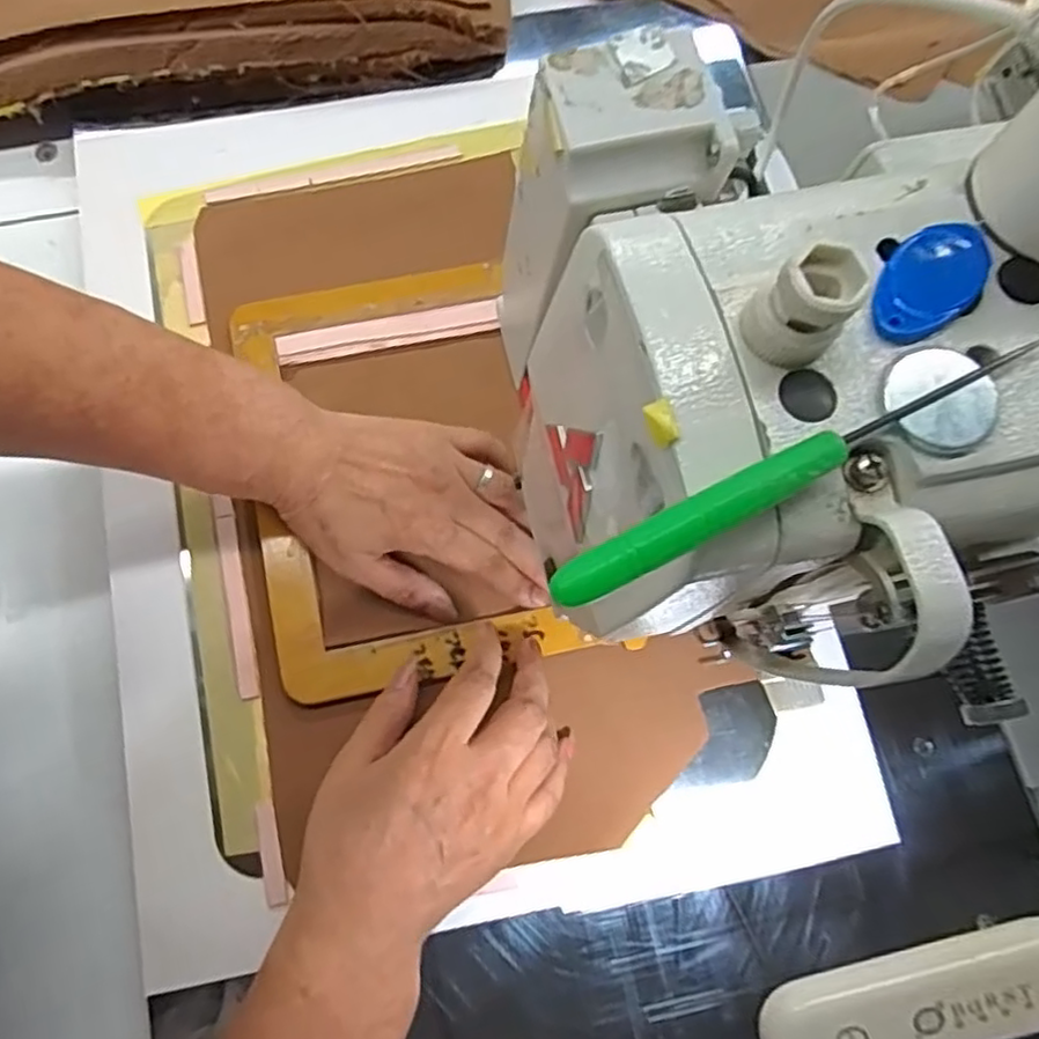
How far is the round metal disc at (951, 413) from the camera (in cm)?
15.9
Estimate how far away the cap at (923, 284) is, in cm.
16.6
